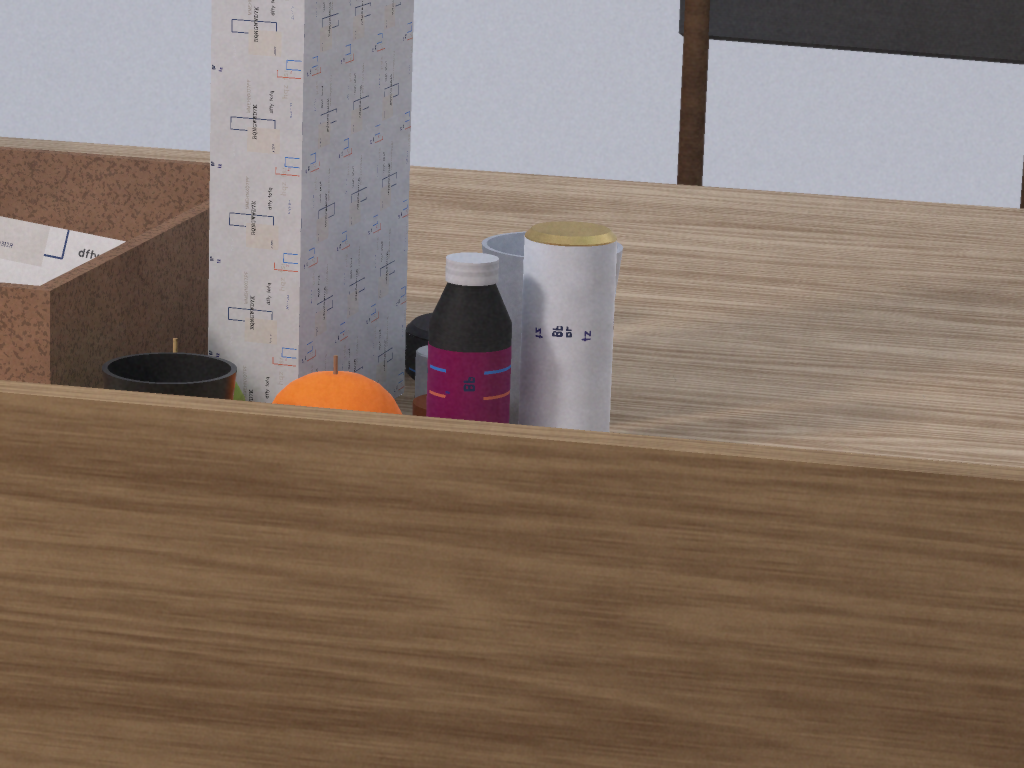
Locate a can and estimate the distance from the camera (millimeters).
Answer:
[567,326], 1841 millimeters

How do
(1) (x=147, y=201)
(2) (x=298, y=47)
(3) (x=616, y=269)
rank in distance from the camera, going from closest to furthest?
(2) (x=298, y=47)
(3) (x=616, y=269)
(1) (x=147, y=201)

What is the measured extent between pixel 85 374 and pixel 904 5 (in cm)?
181.9

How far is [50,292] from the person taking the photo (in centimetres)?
171.6

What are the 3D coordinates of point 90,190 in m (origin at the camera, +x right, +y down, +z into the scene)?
(-0.276, -0.127, 2.119)

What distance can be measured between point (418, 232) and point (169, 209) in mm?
435

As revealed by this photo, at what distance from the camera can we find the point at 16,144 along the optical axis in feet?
9.32

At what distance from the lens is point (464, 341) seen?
181.4cm

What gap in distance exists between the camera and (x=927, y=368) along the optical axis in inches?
83.77

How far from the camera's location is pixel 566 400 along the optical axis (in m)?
1.85

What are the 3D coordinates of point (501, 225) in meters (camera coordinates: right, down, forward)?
(-0.008, -0.125, 2.555)

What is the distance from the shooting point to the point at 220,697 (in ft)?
4.51

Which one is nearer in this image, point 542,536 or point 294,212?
point 542,536

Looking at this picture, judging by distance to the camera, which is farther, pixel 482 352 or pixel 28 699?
pixel 482 352

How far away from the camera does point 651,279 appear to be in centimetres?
237.4

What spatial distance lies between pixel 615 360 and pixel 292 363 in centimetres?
35.1

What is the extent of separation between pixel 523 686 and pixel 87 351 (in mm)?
514

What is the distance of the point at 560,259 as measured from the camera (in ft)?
6.01
